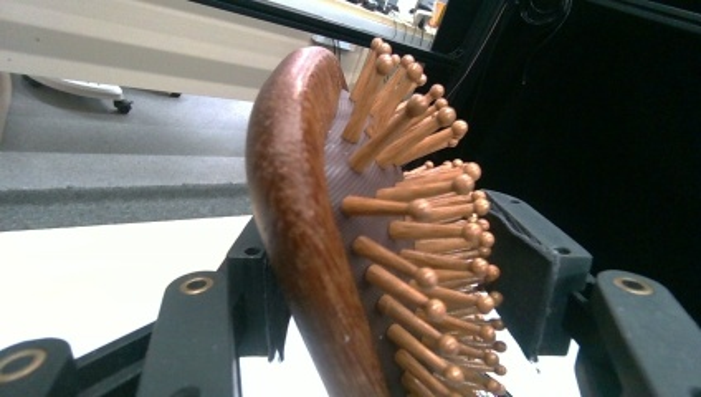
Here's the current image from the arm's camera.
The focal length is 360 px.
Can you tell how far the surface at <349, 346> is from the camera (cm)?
Somewhere near 7 cm.
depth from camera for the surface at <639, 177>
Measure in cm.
Close to 102 cm.
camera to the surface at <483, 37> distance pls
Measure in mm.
About 1193 mm.
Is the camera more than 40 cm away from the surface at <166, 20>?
yes
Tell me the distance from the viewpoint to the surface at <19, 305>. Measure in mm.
220 mm.
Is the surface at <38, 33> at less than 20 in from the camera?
no
